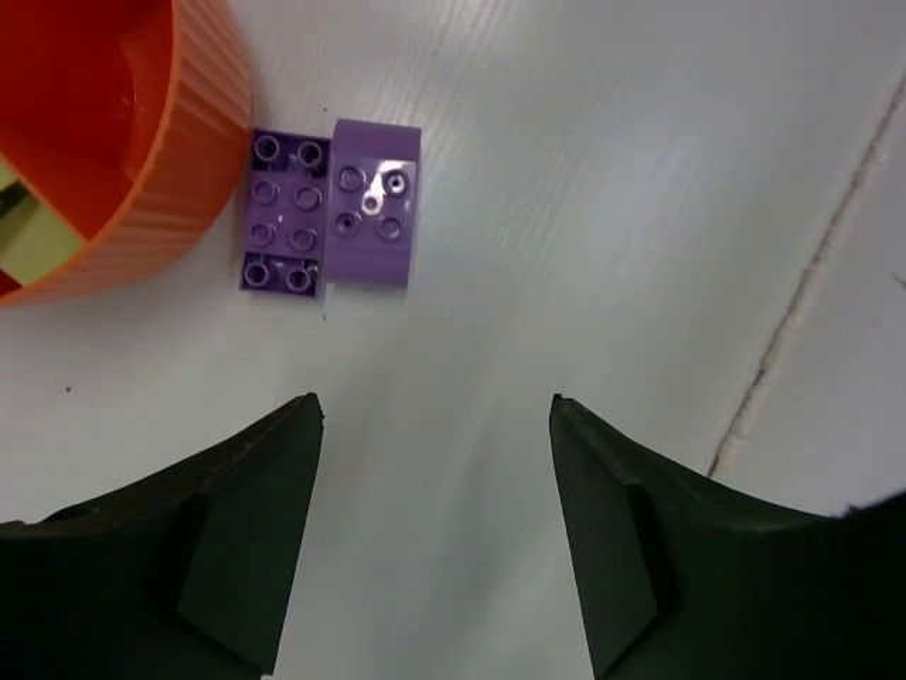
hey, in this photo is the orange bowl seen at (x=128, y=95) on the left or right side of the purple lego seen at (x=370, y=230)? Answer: left
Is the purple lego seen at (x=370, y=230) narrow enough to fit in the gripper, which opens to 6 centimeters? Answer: Yes
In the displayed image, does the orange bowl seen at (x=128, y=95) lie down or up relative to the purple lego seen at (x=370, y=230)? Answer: up
